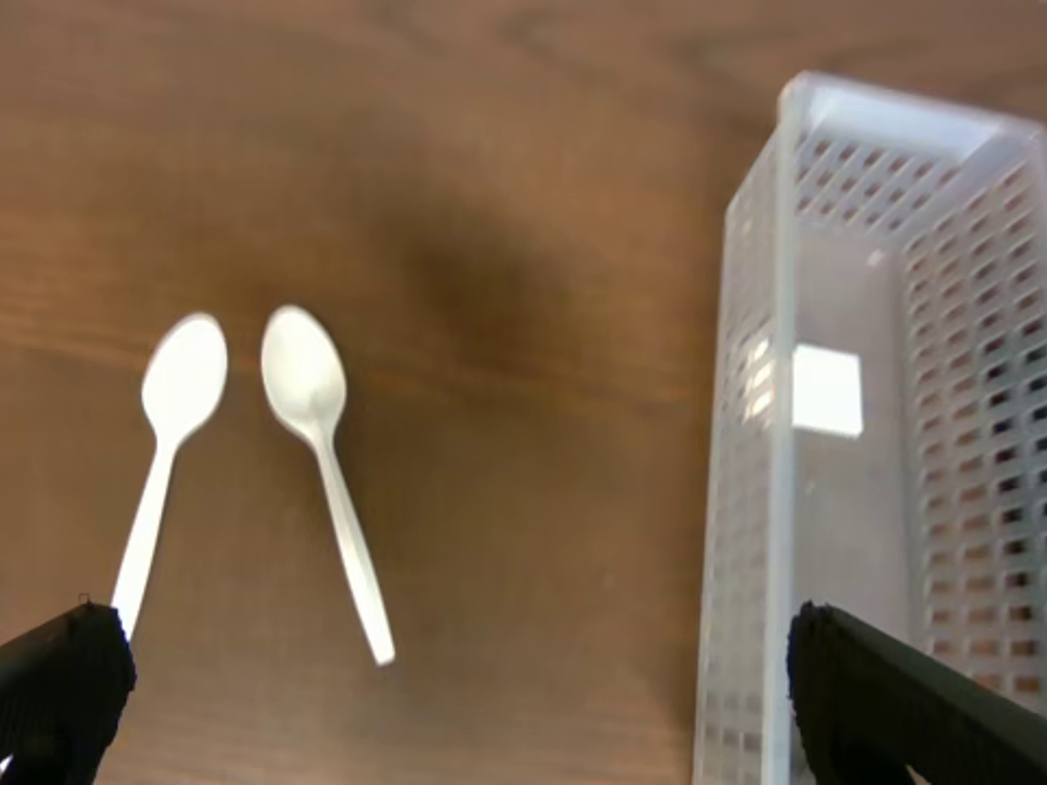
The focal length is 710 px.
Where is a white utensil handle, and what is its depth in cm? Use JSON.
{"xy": [365, 589], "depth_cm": 32.1}
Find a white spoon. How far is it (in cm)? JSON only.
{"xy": [302, 369], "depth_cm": 35.0}
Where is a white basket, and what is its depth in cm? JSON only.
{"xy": [908, 489], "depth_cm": 36.1}
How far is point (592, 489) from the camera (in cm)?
34.9
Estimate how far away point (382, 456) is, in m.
0.34
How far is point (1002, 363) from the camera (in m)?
0.33
